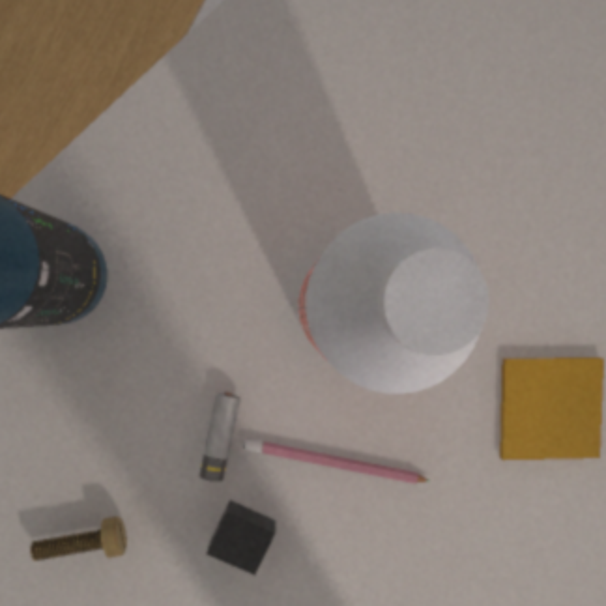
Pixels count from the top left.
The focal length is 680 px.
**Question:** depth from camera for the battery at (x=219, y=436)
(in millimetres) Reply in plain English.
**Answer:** In camera coordinates, the battery at (x=219, y=436) has a depth of 384 millimetres.

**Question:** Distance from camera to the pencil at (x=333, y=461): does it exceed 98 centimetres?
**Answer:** No

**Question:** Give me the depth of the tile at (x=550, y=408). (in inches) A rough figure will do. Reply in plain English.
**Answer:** The tile at (x=550, y=408) appears at a camera distance of 16 inches.

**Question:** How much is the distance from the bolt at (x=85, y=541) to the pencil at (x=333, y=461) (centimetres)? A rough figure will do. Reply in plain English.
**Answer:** Between the bolt at (x=85, y=541) and the pencil at (x=333, y=461), the distance is 15 centimetres.

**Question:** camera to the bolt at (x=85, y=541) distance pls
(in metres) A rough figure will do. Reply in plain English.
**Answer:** The camera is separated from the bolt at (x=85, y=541) by 0.38 metres.

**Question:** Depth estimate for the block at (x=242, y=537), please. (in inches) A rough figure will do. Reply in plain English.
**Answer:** The distance from the camera to the block at (x=242, y=537) is 15 inches.

